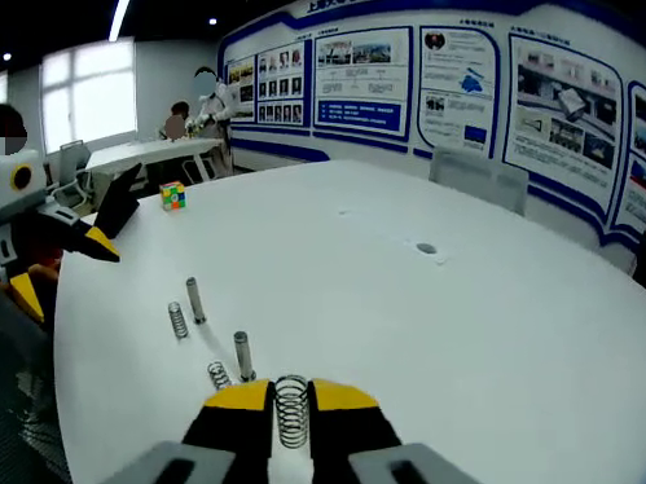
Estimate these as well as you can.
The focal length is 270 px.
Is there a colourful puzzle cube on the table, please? Yes, there is.
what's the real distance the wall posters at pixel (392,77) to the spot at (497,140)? 103 cm
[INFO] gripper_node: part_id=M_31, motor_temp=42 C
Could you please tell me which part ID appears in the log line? The part ID in the log line is M_31.
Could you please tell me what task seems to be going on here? Picking up and handling small springs
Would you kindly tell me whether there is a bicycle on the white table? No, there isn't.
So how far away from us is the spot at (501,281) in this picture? 41 cm
